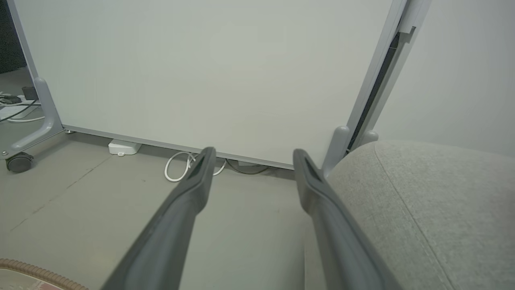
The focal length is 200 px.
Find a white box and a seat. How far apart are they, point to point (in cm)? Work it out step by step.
White box: at (122, 147), depth ≈ 69.9 cm
Seat: at (423, 201), depth ≈ 17.7 cm
Gap across the image ≈ 63.4 cm
Depth gap = 69.9 - 17.7 = 52.2 cm
Total distance = sqrt(gap across the image^2 + depth gap^2) = sqrt(63.4^2 + 52.2^2) = 82.1 cm
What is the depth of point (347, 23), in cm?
43.1
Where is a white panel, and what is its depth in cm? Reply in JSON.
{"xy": [201, 60], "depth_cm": 51.4}
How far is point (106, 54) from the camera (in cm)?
53.4
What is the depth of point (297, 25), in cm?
44.7
